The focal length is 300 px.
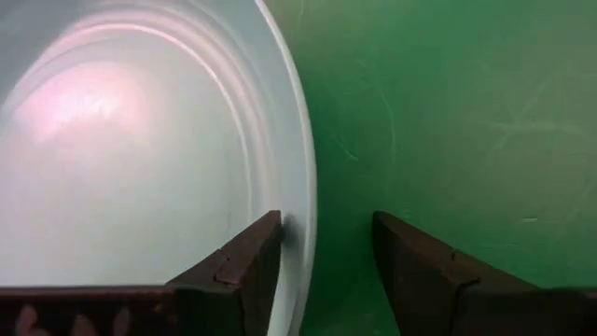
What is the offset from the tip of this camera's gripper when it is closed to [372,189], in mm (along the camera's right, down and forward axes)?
(18, -12, 7)

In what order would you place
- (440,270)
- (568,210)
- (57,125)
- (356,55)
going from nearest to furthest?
(440,270) < (568,210) < (356,55) < (57,125)

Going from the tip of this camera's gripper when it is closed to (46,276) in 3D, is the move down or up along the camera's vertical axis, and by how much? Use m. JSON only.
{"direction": "down", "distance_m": 0.031}

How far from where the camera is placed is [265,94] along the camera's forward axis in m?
0.119

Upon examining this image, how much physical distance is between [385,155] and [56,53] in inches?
6.99

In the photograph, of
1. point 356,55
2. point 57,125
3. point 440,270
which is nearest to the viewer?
point 440,270

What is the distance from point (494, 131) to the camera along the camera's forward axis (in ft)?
0.356

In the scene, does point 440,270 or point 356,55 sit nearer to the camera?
point 440,270

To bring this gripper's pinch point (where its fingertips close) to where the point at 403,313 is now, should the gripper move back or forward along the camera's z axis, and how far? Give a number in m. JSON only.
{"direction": "back", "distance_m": 0.027}

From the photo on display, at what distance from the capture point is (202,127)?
13.2 cm

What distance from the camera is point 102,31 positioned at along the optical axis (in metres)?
0.152

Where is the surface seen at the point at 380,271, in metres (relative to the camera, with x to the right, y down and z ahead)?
(0.026, 0.032, 0.098)

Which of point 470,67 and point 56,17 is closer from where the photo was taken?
point 470,67

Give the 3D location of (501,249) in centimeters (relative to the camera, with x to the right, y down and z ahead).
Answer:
(6.9, 2.7, 10.3)

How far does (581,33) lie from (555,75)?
17 millimetres

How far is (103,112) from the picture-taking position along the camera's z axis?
14.7 cm

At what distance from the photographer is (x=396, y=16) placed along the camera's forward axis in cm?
12.3

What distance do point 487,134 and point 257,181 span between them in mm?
87

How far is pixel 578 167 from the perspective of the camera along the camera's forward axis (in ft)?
0.330

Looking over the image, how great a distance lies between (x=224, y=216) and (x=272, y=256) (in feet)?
0.145

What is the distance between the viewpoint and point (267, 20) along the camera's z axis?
4.17 inches

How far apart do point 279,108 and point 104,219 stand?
0.098 metres

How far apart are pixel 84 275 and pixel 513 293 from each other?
16.3 cm

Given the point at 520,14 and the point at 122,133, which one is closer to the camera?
the point at 520,14

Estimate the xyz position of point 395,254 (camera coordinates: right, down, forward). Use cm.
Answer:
(2.7, 2.4, 8.7)

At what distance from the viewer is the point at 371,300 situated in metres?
0.112

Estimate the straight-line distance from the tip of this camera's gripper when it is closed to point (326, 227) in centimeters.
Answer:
1.0
